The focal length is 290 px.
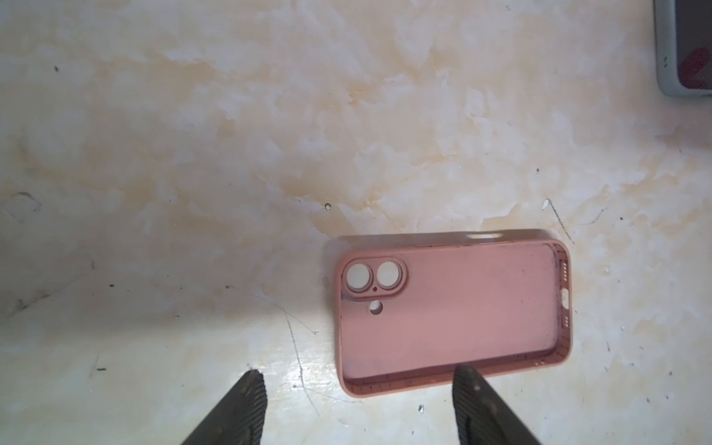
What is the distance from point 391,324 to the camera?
171 mm

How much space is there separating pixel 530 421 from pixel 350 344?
130 millimetres

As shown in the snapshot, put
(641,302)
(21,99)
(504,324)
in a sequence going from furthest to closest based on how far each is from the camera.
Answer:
(641,302), (504,324), (21,99)

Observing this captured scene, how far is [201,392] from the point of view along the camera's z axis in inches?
6.00

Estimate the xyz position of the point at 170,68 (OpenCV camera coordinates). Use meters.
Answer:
(-0.094, -0.073, 0.149)

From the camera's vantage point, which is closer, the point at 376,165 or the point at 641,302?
the point at 376,165

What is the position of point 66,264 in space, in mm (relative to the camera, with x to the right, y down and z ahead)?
(-138, 19, 141)

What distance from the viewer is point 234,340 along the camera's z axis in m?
0.16

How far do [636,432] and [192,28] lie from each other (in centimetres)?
36.8

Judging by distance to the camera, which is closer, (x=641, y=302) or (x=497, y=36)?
(x=497, y=36)

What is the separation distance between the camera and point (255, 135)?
157 mm

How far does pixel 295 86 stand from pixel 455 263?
13.3 cm

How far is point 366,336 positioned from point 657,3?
0.982ft

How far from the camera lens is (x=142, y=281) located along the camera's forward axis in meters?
0.15

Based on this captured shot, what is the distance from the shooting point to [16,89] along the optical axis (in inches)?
5.38

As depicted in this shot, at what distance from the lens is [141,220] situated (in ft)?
0.48

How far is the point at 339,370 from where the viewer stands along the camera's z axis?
161mm

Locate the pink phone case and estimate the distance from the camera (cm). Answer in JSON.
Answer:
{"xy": [449, 310], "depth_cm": 17.8}
